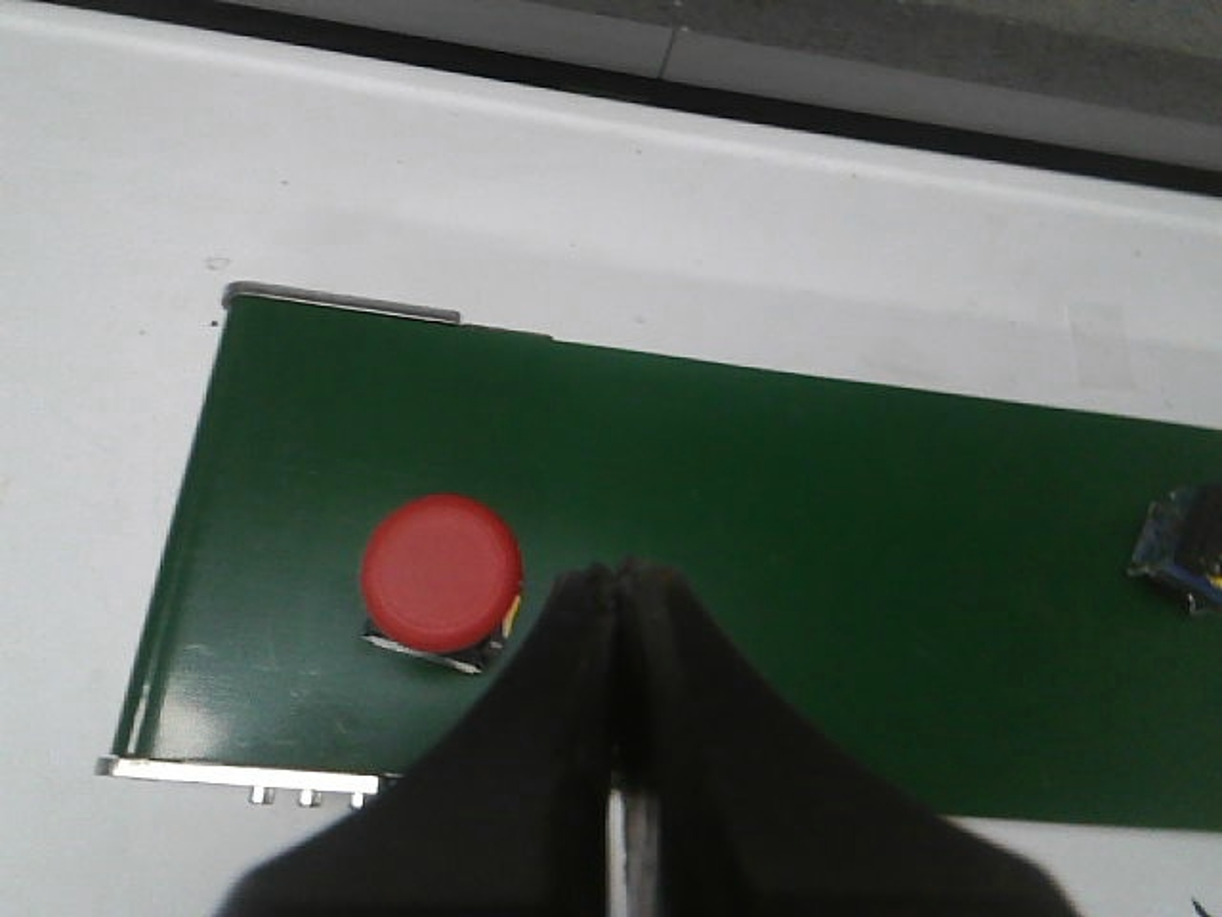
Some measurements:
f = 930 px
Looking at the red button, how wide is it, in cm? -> 4.2 centimetres.
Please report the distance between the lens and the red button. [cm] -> 25.3 centimetres.
